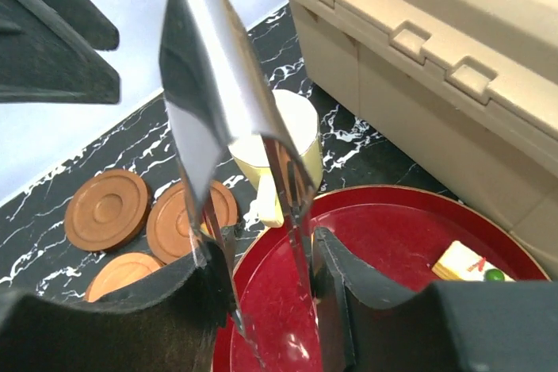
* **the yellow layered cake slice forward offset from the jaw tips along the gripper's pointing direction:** 56 mm.
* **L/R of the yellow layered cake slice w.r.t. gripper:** Right.
